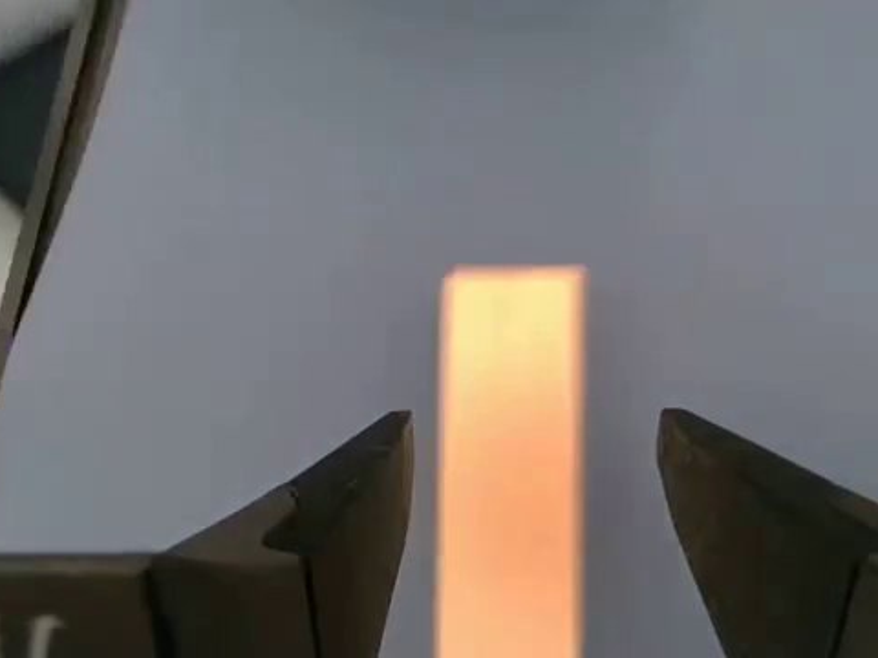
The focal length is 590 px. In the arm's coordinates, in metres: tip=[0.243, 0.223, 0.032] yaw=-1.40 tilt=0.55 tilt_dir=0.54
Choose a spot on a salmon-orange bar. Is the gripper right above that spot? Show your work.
Salmon-orange bar: pixel (511, 439)
Where the gripper would land: (543, 431)
Error right in the image ~ -0.006 m
Error up in the image ~ -0.002 m
Image right, in the arm's axes = (cos(yaw), sin(yaw)) = (cos(-1.40), sin(-1.40)) = (0.170, -0.985)
Image up, in the arm's axes = (-sin(yaw), cos(yaw)) = (0.985, 0.170)
Move = error right * image right + error up * image up = -0.006 * (0.170, -0.985) + (-0.002) * (0.985, 0.170) = (-0.003, 0.006) m
Goal = tip + move = (0.243, 0.223) + (-0.003, 0.006) = (0.240, 0.229) m
Length of the move = sqrt((-0.003)**2 + 0.006**2) = 0.007 m
Lined up (within 0.02 m)? 0.007 < 0.02, so yes
